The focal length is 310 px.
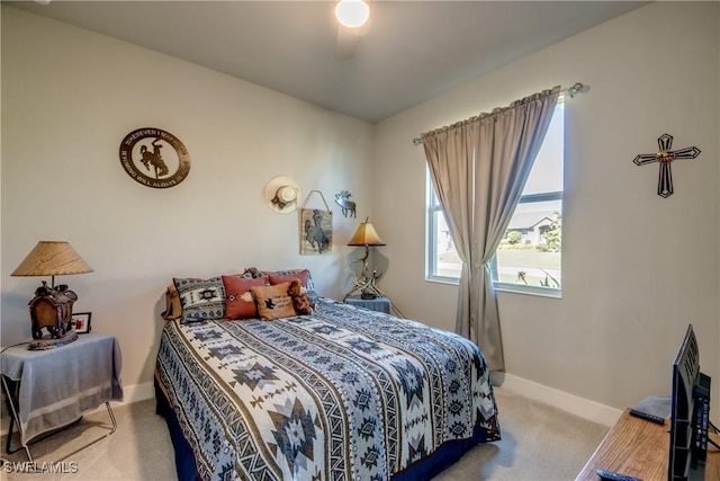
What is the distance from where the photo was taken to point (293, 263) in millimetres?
3391

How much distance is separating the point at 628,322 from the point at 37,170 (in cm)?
423

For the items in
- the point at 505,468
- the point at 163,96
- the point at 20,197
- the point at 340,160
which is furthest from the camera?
the point at 340,160

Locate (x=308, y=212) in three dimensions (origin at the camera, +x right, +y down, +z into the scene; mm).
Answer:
(-571, -314, 3492)

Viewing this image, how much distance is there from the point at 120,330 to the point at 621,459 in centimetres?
312

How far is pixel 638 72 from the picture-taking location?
83.1 inches

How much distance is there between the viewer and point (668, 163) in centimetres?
199

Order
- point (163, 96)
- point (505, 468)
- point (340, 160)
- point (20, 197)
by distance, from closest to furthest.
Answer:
1. point (505, 468)
2. point (20, 197)
3. point (163, 96)
4. point (340, 160)

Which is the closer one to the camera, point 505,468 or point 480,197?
point 505,468

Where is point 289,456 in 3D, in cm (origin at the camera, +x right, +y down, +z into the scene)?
(-25, 76, 110)

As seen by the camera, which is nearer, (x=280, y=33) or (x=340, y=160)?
(x=280, y=33)

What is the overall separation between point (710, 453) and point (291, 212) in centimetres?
319

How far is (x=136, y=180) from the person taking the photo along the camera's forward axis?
2531mm

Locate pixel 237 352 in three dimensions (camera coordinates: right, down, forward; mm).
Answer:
(-670, 611, 1717)

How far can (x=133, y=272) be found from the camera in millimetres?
2516

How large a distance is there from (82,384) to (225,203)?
1.67m

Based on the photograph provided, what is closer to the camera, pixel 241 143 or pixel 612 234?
pixel 612 234

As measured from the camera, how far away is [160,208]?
8.66 ft

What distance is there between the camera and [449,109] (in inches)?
127

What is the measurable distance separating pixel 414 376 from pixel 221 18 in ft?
8.72

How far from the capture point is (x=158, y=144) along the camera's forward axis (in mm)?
2617

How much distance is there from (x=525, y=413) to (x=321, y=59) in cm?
328

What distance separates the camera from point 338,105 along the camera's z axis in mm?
3584
